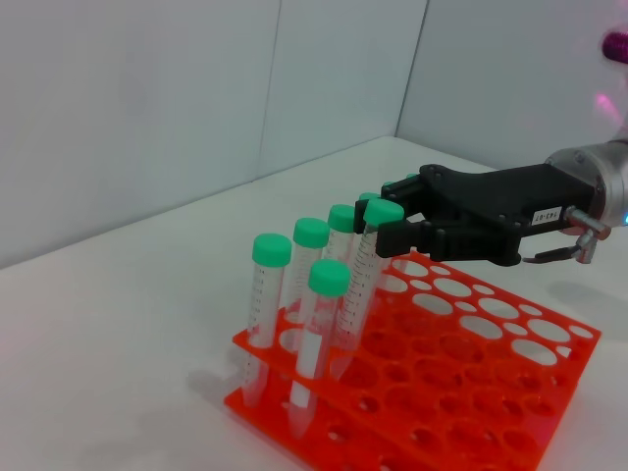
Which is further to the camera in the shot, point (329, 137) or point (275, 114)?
point (329, 137)

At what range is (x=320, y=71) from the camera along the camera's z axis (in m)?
0.745

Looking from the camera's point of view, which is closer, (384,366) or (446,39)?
(384,366)

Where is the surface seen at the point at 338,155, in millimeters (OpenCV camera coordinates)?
(44, -118, 854)

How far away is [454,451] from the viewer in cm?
30.5

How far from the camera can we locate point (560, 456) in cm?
37.8

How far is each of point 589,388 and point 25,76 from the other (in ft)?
1.532

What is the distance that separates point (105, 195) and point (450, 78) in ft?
2.068

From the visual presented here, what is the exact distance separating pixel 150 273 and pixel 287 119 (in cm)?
31.3

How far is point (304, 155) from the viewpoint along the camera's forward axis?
2.602 ft

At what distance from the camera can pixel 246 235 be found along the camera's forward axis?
0.571 m

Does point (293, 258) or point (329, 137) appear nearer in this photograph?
point (293, 258)

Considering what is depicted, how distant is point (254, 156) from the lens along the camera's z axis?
696 mm

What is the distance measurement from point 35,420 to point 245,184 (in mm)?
400

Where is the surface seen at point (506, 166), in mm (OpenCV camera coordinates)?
(315, -113, 950)

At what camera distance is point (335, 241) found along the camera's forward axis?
365mm

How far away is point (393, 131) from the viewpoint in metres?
1.020
